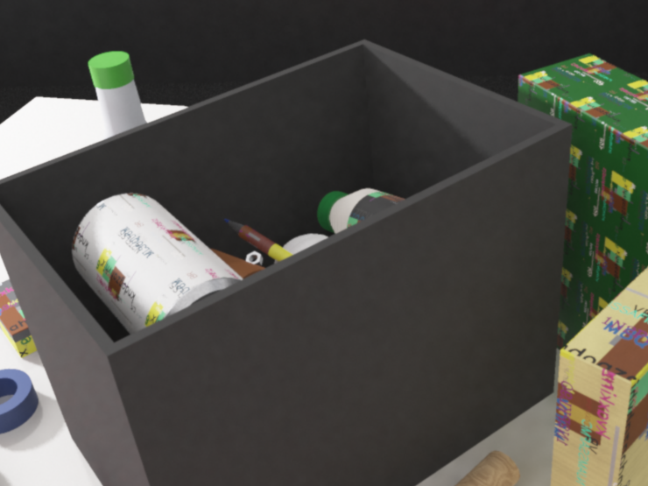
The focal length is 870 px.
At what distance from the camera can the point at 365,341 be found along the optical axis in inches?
19.10

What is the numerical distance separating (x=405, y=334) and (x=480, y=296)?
60 millimetres

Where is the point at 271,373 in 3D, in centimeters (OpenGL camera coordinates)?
(-2.8, -6.8, -45.1)

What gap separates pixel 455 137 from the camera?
0.600 meters

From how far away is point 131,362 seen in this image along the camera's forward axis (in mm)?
393

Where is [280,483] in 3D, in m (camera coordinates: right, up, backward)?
(-0.025, -0.138, -0.495)

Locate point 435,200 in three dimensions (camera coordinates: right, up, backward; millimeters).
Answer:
(60, 23, -470)

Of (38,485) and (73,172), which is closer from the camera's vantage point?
(73,172)

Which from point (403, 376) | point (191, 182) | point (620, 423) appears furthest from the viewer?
point (191, 182)

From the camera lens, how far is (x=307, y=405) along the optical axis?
0.479 metres

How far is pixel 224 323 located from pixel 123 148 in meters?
0.197

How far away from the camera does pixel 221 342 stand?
0.421 m

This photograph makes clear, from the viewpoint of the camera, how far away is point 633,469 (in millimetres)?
449

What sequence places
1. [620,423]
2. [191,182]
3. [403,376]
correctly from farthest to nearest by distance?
[191,182]
[403,376]
[620,423]

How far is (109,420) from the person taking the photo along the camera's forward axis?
454 millimetres

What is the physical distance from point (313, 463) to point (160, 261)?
5.84 inches

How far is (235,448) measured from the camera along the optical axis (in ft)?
1.506

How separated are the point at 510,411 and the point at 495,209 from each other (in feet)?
0.584

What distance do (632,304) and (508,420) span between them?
201mm

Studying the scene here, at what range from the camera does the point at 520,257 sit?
0.540 meters

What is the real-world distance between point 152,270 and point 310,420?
0.122 m

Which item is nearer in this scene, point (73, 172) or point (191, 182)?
point (73, 172)
